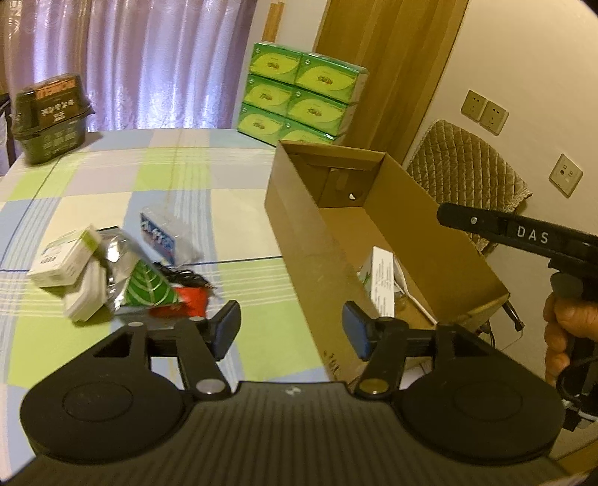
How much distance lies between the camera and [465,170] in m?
0.72

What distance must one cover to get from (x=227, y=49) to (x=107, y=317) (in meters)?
1.43

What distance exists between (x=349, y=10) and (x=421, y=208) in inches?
22.75

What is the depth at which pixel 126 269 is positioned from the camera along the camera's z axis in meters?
0.26

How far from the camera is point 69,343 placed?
0.22 meters

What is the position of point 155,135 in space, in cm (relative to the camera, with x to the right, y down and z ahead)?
(-34.2, -25.7, 60.0)

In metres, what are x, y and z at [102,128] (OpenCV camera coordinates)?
(-1.064, -0.614, 1.204)

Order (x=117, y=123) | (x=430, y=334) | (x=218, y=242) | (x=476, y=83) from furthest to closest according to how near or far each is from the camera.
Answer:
(x=117, y=123)
(x=476, y=83)
(x=218, y=242)
(x=430, y=334)

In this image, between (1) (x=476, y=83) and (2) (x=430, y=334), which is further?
(1) (x=476, y=83)

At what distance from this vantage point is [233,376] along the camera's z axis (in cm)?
26.5

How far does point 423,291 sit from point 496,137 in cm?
62.0

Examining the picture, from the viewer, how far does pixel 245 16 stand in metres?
1.08

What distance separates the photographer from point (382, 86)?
0.76 meters

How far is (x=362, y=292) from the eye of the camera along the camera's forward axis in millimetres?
221

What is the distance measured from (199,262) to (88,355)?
12.38 inches

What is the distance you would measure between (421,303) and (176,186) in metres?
0.47

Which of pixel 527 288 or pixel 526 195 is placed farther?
pixel 527 288

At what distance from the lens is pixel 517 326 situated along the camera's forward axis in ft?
1.52

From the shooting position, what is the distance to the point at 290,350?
0.31 m

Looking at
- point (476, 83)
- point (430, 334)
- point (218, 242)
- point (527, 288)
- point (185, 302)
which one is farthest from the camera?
point (476, 83)

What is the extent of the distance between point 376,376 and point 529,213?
2.758 ft

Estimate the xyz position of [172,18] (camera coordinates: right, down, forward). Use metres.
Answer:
(-0.600, -1.093, 0.966)
